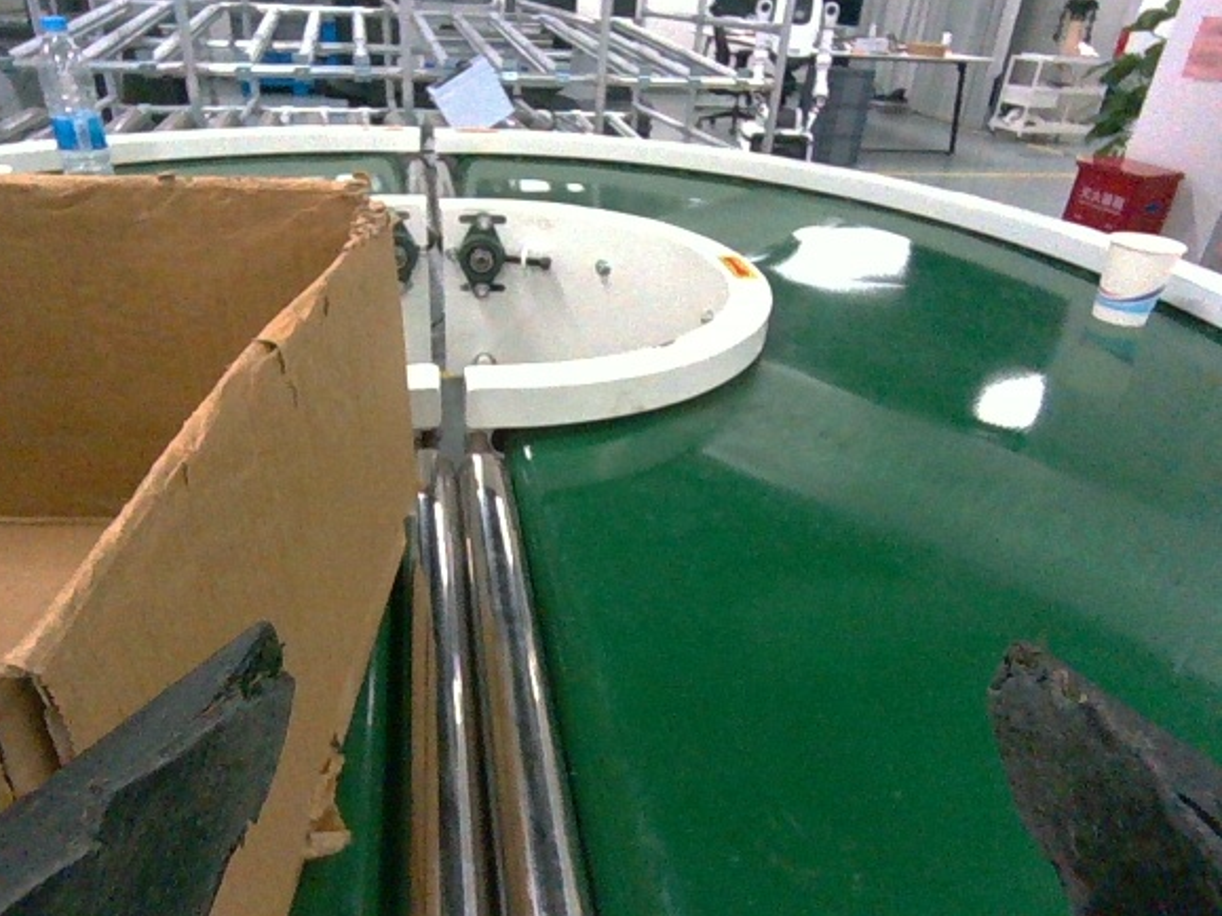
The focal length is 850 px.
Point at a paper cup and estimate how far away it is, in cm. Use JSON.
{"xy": [1138, 279], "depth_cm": 88.8}
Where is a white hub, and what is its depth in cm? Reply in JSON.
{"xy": [611, 319], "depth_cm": 106.0}
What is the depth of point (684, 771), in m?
0.369
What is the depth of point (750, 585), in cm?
48.5
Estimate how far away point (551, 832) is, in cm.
34.5
